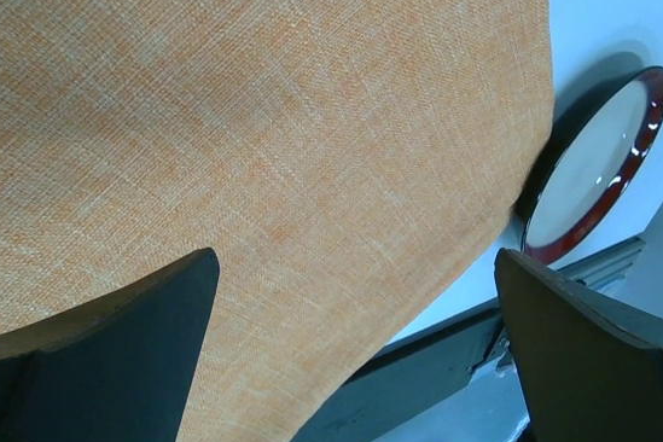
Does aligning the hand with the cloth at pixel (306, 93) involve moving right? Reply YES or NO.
NO
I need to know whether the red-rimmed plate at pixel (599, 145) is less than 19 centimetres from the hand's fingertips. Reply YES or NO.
NO
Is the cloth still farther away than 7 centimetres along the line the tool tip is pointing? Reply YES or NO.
YES
